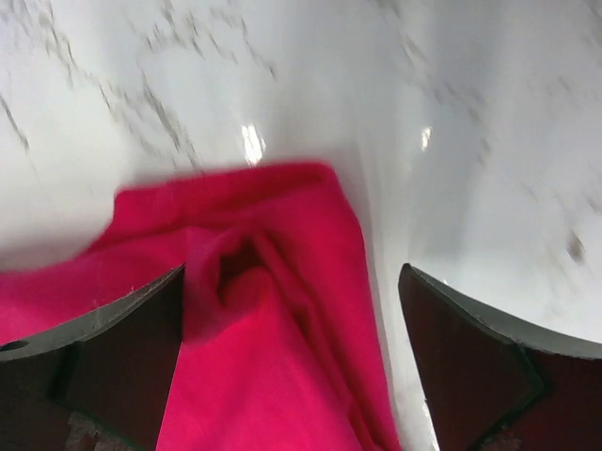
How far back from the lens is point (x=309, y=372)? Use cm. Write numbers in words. Seventeen centimetres.
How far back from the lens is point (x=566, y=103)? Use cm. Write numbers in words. Thirteen centimetres.
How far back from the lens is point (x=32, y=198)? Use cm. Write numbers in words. Nineteen centimetres.
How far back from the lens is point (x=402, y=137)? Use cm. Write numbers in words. Fourteen centimetres.
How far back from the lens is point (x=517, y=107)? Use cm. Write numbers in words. Thirteen centimetres.
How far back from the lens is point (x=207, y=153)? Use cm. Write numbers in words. Sixteen centimetres.
